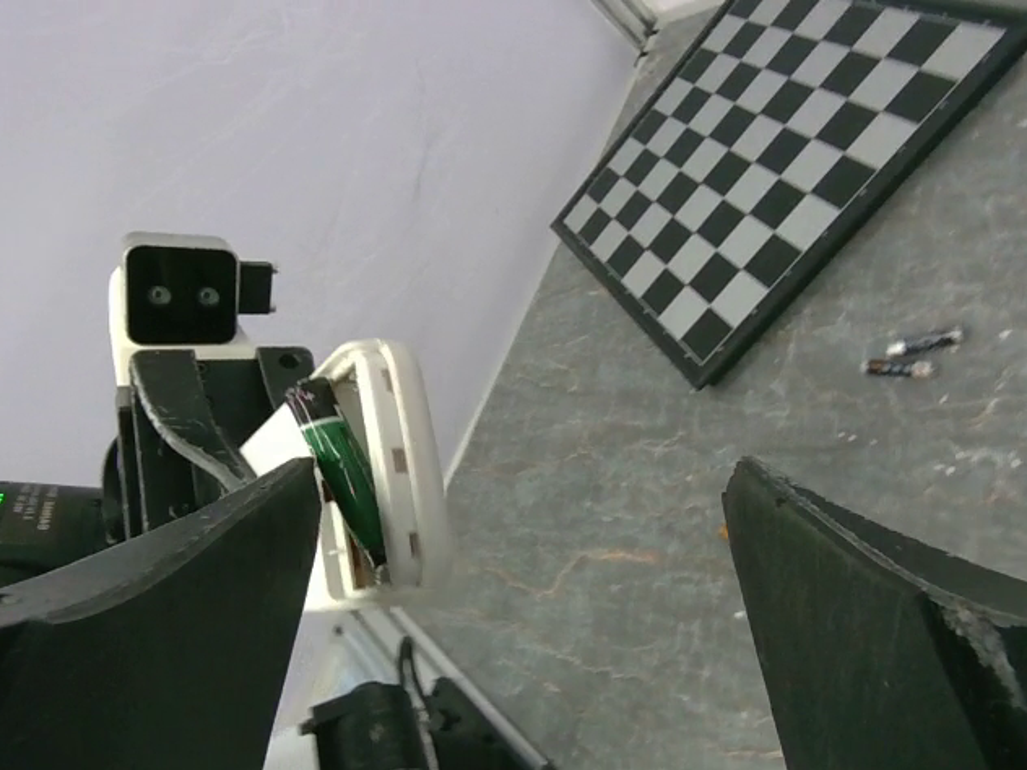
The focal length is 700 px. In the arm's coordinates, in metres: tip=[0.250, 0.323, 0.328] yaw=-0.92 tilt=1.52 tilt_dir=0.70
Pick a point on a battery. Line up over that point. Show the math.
Battery: at (338, 455)
Going straight down, the gripper lands at: (522, 470)
Gap right in the image ≈ -0.023 m
Gap up in the image ≈ 0.001 m
Image right, in the arm's axes = (cos(yaw), sin(yaw)) = (cos(-0.92), sin(-0.92)) = (0.606, -0.796)
Image up, in the arm's axes = (-sin(yaw), cos(yaw)) = (0.796, 0.606)
Move = gap right * image right + gap up * image up = -0.023 * (0.606, -0.796) + 0.001 * (0.796, 0.606) = (-0.013, 0.019) m
Goal = tip + move = (0.250, 0.323) + (-0.013, 0.019) = (0.237, 0.342) m
Length of the move = sqrt((-0.013)^2 + 0.019^2) = 0.023 m
Lined up before the move (within 0.02 m)? 0.023 >= 0.02, so no
